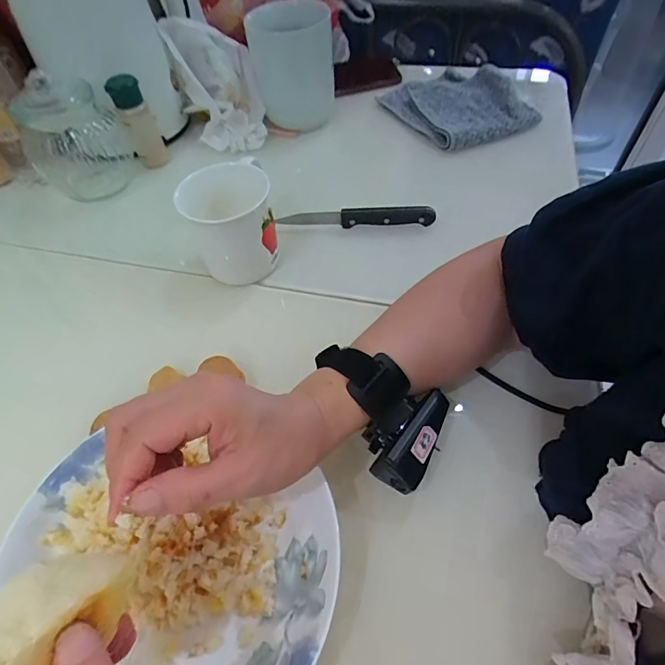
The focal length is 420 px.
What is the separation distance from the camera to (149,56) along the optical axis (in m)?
0.556

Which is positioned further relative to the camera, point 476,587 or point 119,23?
point 119,23

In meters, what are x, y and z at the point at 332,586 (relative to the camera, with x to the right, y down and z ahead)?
(0.000, 0.142, 0.235)

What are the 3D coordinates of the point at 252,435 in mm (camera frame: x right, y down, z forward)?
(-40, 51, 209)

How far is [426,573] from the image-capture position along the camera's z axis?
274 mm

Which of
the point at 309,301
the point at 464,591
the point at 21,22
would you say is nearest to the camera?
the point at 464,591

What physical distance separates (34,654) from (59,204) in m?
0.593

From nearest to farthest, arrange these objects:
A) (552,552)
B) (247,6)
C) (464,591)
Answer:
(552,552) < (464,591) < (247,6)

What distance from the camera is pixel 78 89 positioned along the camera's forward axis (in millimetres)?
466

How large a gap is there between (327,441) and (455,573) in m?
0.130

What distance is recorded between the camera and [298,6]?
1.735 ft

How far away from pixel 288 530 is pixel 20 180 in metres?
0.581

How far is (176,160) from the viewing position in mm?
608

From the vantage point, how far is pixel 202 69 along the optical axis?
0.577 m

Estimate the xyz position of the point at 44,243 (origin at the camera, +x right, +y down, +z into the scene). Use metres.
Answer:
(-0.418, -0.130, 0.610)

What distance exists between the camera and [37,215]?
589mm

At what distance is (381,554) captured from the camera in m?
0.280

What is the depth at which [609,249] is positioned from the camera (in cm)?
23.3

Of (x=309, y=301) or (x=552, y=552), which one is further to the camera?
(x=309, y=301)

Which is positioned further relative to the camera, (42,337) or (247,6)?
(247,6)

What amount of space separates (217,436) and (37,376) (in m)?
0.360

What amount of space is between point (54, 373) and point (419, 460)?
1.332 ft

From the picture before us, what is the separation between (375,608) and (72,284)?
0.421 m
